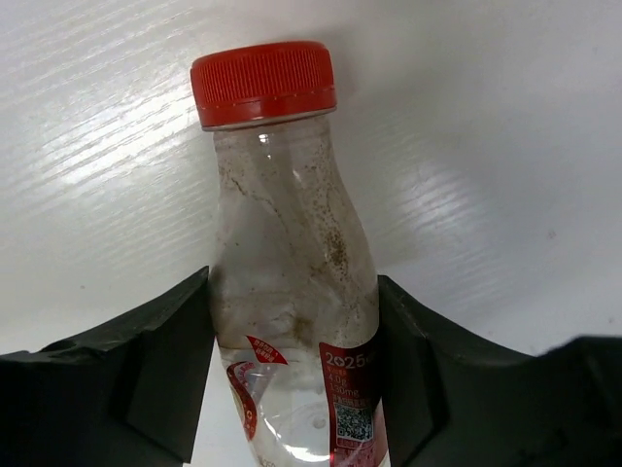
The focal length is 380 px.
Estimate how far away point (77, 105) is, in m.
0.13
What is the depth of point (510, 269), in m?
0.16
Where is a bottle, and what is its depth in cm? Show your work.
Location: (294, 286)
Opposite edges: (214, 264), (368, 251)
Apparent size = √((368 - 214)² + (264 - 251)²) = 155 px
Actual size ≈ 4.8 cm
Distance from the camera = focal length · actual size / apparent size = 380 · 4.8 / 155 = 11.8 cm
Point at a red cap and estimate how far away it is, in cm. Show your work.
Location: (277, 80)
Opposite edges: (194, 92), (332, 72)
Apparent size = √((332 - 194)² + (92 - 72)²) = 139 px
Actual size ≈ 3.9 cm
Distance from the camera = focal length · actual size / apparent size = 380 · 3.9 / 139 = 10.7 cm
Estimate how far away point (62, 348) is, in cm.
7.0
